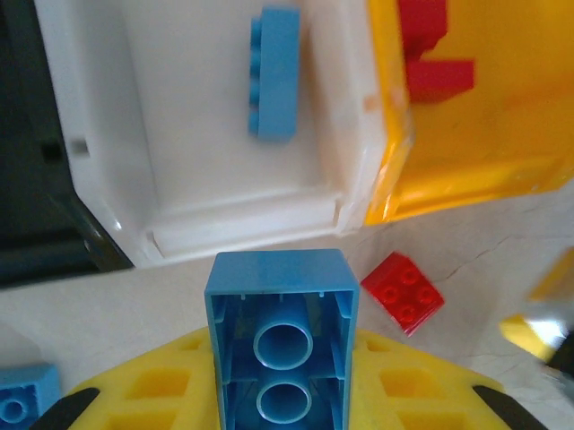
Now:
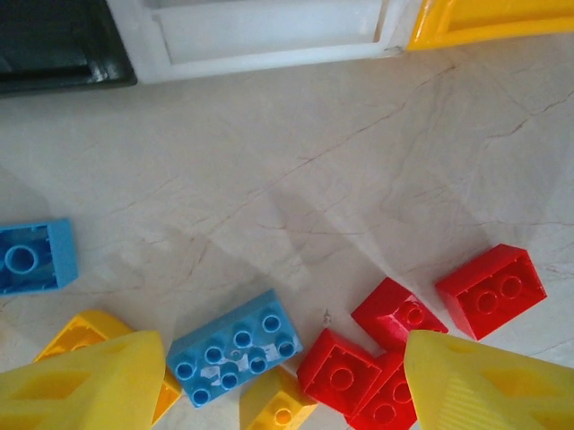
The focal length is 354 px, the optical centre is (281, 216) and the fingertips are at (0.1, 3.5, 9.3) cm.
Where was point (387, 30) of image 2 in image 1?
[343, 220]
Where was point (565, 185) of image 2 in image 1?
[496, 322]
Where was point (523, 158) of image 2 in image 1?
[457, 299]
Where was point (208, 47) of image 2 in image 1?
[192, 245]
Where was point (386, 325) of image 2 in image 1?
out of view
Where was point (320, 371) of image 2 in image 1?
out of view
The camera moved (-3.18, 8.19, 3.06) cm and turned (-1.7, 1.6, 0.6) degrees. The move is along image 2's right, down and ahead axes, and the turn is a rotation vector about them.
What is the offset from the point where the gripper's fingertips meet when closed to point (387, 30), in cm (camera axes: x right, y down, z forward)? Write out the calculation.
In image 1: (343, 220)
Lens distortion: small
With the camera's turn undone = (343, 220) rotated by (1.7, -1.6, -0.6) degrees = (333, 209)
Parallax in y = 209 - 30 = 179 px
Pixels from centre = 209 - 216 = -7 px
Depth = (focal length * move down - pixels from centre * move ahead) / parallax = (354 * 8.19 - (-7) * 3.06) / 179 = (2899.26 - (-21.42)) / 179 = 2920.68 / 179 = 16.3 cm
Right of the camera ≈ 5.0 cm
Down from the camera ≈ -8.7 cm
From the fingertips = (right, down, depth) - fingertips = (5.0, -8.7, 16.3) - (0.1, 3.5, 9.3) = (4.9, -12.2, 7.0) cm
Between the fingers? no
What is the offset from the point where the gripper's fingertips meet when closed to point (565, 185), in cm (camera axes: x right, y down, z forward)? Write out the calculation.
In image 1: (496, 322)
Lens distortion: small
With the camera's turn undone = (496, 322) rotated by (1.7, -1.6, -0.6) degrees = (482, 307)
Parallax in y = 307 - 185 = 122 px
Pixels from centre = 307 - 216 = 91 px
Depth = (focal length * move down - pixels from centre * move ahead) / parallax = (354 * 8.19 - 91 * 3.06) / 122 = (2899.26 - 278.46) / 122 = 2620.8 / 122 = 21.5 cm
Right of the camera ≈ 17.5 cm
Down from the camera ≈ -1.9 cm
From the fingertips = (right, down, depth) - fingertips = (17.5, -1.9, 21.5) - (0.1, 3.5, 9.3) = (17.4, -5.4, 12.2) cm
Between the fingers? no
